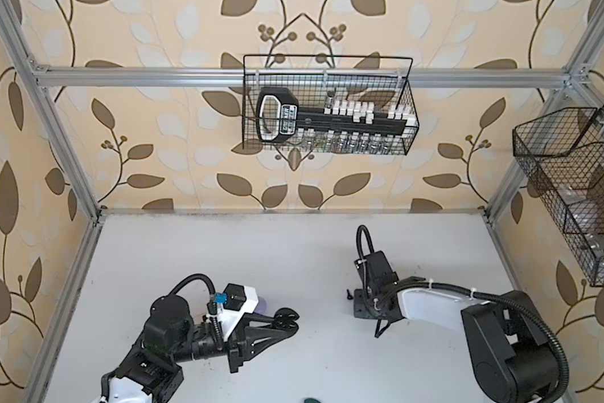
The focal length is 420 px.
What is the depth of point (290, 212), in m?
1.261
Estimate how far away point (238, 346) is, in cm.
64.3
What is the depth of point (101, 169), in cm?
115.4
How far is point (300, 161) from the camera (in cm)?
112.7
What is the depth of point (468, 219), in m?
1.213
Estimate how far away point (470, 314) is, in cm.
54.2
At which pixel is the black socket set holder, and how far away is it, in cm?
(281, 116), 84.7 cm
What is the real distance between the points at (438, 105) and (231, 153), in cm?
52.1
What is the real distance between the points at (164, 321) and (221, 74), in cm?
59.9
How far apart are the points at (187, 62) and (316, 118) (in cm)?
32.4
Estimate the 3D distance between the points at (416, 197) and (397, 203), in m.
0.058
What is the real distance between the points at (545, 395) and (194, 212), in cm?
95.4
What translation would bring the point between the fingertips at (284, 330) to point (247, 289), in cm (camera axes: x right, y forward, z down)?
-5.9, -7.6, -7.5
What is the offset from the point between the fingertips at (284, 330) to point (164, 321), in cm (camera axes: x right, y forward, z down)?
-17.6, -11.1, -3.3
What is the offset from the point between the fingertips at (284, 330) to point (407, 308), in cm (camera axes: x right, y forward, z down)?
21.0, 1.0, -3.6
